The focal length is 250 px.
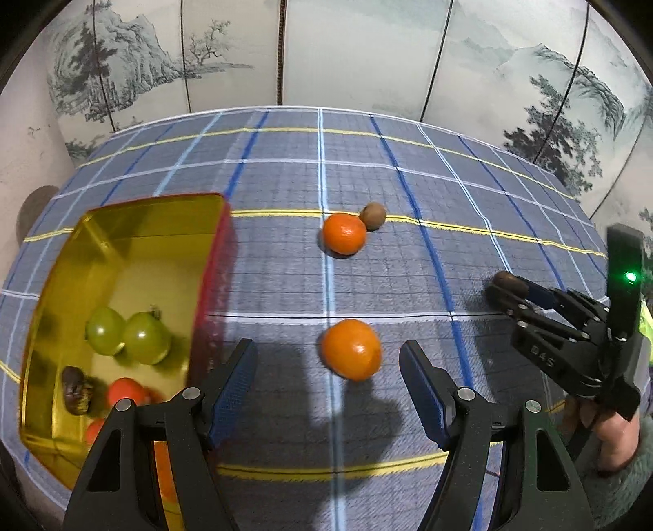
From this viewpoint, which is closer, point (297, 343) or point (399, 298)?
point (297, 343)

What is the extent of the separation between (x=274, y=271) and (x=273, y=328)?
0.049 metres

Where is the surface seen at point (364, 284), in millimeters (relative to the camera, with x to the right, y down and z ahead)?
(30, 7, 199)

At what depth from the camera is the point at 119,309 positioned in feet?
0.525

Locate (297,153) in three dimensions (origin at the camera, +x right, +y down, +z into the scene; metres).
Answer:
(-0.040, -0.166, 0.308)

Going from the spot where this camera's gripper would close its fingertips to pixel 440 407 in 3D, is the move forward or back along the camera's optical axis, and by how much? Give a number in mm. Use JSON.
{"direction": "back", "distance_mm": 62}

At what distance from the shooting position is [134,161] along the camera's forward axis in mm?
296

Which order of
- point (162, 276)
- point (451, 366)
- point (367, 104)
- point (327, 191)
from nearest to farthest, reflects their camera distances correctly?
point (451, 366) < point (162, 276) < point (327, 191) < point (367, 104)

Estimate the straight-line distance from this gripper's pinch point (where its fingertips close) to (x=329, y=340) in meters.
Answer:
0.014

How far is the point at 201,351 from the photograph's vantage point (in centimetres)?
12.0

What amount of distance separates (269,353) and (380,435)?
9.2cm

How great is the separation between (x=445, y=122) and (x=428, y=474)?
95.5 cm

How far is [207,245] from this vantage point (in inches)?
8.06

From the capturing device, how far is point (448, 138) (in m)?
0.424

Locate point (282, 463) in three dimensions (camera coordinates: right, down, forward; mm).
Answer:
(-27, 114, 120)

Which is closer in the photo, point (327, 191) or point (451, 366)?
point (451, 366)

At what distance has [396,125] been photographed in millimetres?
416

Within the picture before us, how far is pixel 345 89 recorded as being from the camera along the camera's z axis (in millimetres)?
644

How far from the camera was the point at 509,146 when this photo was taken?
0.655 meters

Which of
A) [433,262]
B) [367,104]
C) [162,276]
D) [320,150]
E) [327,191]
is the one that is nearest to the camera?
[162,276]

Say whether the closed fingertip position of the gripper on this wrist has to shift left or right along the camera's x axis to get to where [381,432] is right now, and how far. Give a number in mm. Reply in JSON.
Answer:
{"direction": "right", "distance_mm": 35}

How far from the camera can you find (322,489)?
4.41 inches

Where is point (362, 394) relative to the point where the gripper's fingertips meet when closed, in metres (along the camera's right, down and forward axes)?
(0.024, 0.042, 0.020)

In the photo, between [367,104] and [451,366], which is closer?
[451,366]

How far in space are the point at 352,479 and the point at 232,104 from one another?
105.3cm

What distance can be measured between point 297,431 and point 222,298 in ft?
0.332

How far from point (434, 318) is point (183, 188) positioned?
0.985 feet
